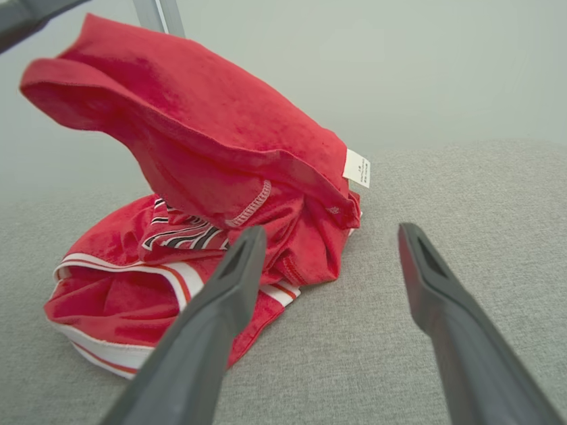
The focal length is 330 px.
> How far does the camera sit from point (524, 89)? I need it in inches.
26.5
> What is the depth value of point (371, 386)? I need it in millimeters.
186
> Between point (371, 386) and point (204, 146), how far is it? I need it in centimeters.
16.2
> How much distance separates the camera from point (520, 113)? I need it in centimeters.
70.2
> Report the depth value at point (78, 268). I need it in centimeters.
26.2
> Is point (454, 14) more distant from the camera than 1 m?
No.
